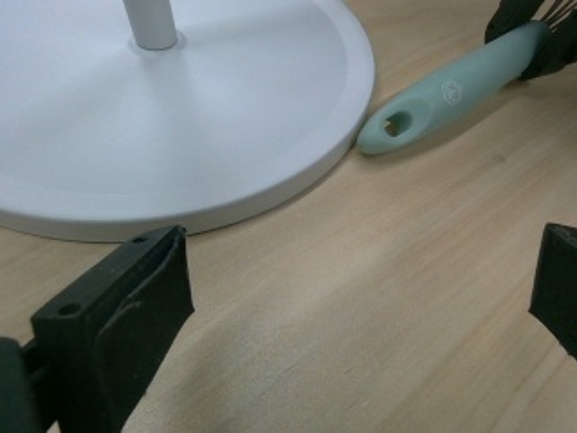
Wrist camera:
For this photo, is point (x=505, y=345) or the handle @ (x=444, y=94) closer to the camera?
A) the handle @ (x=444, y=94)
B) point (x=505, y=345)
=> B
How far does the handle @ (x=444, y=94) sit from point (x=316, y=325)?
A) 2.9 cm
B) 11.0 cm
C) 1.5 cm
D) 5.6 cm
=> B
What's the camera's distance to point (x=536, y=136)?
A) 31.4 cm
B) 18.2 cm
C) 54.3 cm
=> B
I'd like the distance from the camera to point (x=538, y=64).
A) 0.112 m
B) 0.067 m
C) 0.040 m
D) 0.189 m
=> D
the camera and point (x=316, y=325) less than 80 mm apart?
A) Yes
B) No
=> B
